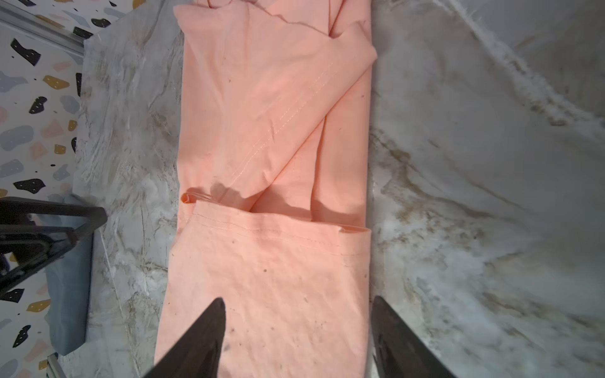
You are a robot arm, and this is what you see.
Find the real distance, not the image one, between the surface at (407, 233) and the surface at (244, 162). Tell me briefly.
About 14.9 centimeters.
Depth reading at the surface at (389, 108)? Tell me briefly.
Estimated at 15.2 centimeters.
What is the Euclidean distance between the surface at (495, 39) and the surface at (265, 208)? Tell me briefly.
18.8 centimeters
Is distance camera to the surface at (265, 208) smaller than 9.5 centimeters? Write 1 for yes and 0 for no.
0
